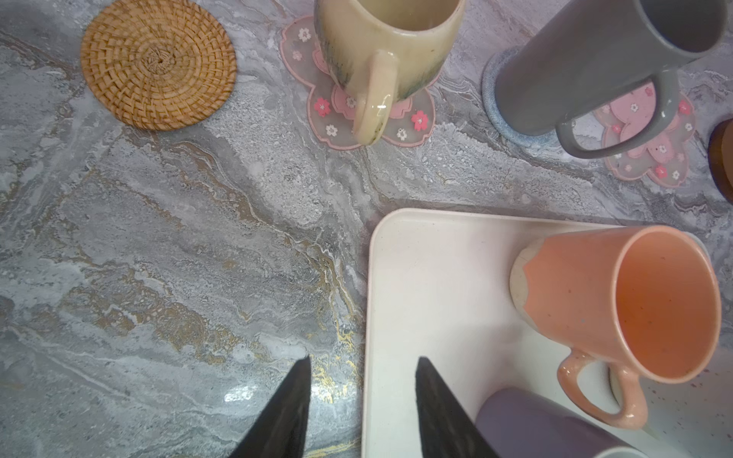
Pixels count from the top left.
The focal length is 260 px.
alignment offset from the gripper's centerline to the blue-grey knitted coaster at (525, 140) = right by 0.17 m; up by 0.04 m
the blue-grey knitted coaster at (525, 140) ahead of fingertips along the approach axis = 0.21 m
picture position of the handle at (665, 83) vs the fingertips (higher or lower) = higher
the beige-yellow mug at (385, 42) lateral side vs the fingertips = right
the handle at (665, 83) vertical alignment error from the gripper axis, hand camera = up by 0.09 m
